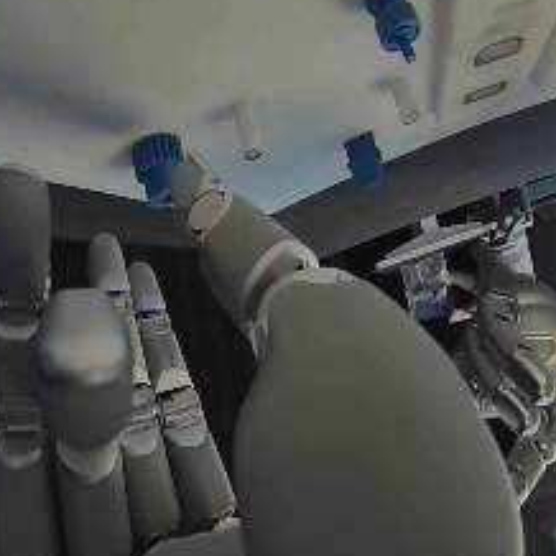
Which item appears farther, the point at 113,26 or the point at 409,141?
the point at 409,141

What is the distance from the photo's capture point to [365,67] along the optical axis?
138mm

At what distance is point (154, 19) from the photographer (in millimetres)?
83

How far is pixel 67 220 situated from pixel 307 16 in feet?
0.56

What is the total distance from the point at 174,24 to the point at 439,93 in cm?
13.9

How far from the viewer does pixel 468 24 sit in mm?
108

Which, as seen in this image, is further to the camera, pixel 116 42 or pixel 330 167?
pixel 330 167

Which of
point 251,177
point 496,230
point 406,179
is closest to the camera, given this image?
point 251,177

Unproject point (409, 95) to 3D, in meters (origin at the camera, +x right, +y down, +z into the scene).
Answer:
(0.063, -0.070, 0.152)

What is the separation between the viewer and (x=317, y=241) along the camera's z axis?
49.9 centimetres

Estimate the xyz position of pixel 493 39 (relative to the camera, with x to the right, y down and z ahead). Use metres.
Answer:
(0.091, -0.081, 0.119)

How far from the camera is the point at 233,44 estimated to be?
0.10m

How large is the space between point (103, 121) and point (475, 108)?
202mm

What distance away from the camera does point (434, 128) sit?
0.719 feet

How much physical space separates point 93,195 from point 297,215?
209mm

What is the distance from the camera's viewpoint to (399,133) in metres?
0.21

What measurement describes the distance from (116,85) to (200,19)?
1.33 inches

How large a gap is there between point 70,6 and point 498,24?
145mm

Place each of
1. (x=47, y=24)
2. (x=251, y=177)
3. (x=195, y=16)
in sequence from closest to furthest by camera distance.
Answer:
(x=47, y=24) < (x=195, y=16) < (x=251, y=177)

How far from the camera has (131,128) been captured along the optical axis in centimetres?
12.6

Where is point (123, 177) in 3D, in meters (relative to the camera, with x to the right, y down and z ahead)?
(-0.075, -0.042, 0.158)

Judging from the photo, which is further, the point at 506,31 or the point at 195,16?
the point at 506,31

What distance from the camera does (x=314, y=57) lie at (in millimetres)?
124
